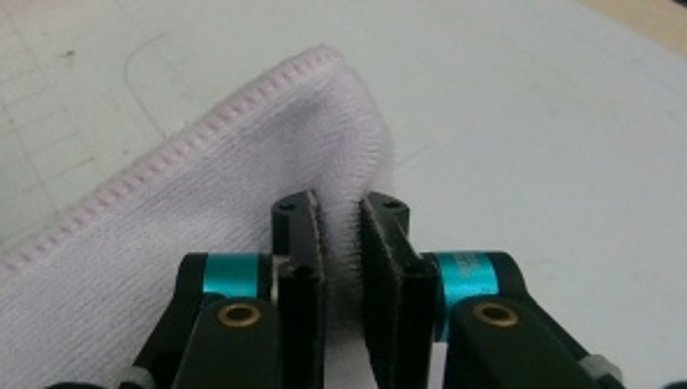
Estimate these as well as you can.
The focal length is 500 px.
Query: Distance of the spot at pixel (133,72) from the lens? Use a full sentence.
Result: The camera sees the spot at pixel (133,72) at a depth of 0.248 metres.
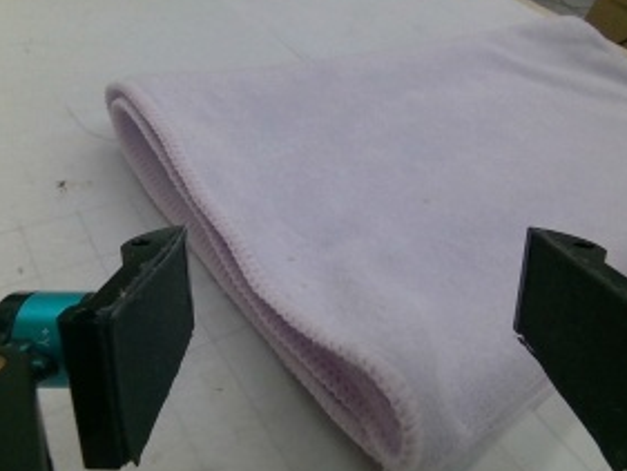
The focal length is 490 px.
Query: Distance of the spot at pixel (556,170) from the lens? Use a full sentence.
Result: The camera sees the spot at pixel (556,170) at a depth of 0.239 metres.
